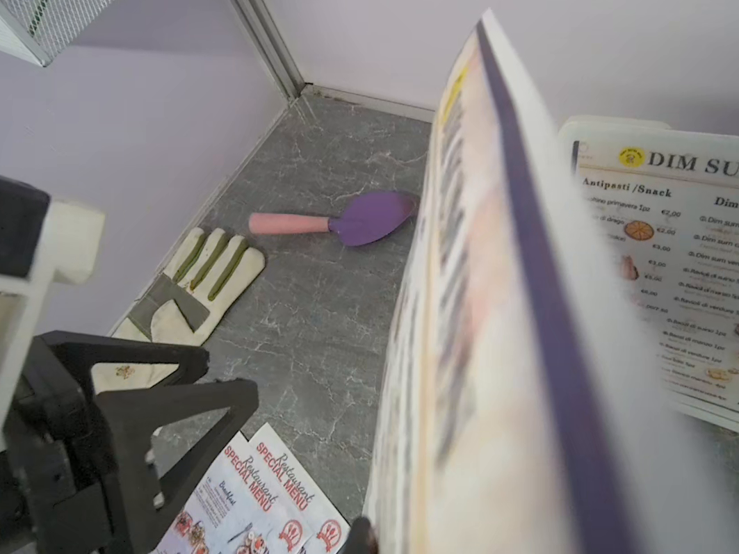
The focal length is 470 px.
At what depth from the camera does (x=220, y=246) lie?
625 mm

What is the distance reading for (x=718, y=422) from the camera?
1.159 feet

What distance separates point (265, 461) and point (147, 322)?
258 millimetres

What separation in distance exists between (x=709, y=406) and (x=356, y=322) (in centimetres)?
31.4

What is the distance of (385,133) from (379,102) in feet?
0.207

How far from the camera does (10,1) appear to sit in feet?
1.208

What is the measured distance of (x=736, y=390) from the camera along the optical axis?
0.327 meters

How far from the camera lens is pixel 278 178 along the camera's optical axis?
0.665m

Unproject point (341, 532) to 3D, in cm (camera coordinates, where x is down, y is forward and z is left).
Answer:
(20.7, 40.6, 2.4)

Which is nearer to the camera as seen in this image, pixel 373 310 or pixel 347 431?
pixel 347 431

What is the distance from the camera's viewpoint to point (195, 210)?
2.352 ft

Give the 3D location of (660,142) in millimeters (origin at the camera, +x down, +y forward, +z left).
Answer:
(-68, 253, -157)

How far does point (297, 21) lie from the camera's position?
0.670 meters

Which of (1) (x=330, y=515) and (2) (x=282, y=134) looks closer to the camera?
(1) (x=330, y=515)

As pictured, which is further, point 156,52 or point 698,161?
point 156,52

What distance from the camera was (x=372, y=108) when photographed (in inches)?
26.52

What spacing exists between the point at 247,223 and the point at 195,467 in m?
0.473

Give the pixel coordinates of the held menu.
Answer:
(496, 383)
